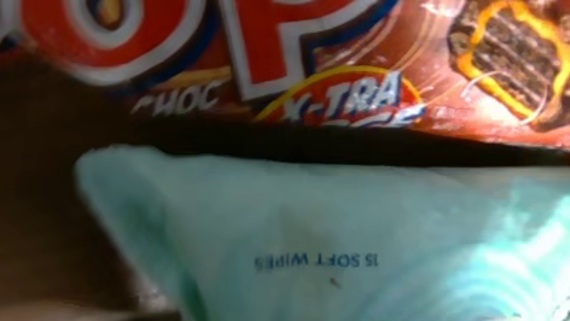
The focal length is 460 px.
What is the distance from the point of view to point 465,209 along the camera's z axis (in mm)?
87

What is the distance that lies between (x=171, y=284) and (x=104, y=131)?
0.118ft

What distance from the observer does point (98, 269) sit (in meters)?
0.10

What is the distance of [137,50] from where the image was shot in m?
0.07

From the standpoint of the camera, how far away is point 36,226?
9.2 centimetres

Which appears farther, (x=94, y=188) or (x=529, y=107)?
(x=529, y=107)

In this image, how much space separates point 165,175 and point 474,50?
5.9cm

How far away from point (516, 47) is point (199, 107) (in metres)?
0.06

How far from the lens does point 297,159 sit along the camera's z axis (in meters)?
0.10

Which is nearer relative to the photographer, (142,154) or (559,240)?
(142,154)

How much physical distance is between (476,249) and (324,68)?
0.04 meters

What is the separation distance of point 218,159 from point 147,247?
0.02 meters

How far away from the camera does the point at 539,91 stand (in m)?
0.09

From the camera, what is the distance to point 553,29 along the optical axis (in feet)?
0.29

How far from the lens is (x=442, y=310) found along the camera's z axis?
8.3cm

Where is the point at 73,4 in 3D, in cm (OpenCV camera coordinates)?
(-2.9, -2.2, 6.4)

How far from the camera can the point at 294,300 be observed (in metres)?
0.07

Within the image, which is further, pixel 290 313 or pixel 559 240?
pixel 559 240

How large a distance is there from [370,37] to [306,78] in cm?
1.3

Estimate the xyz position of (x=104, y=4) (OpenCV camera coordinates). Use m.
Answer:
(-0.026, -0.022, 0.066)

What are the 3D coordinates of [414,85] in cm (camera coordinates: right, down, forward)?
(2.3, -1.3, 8.5)
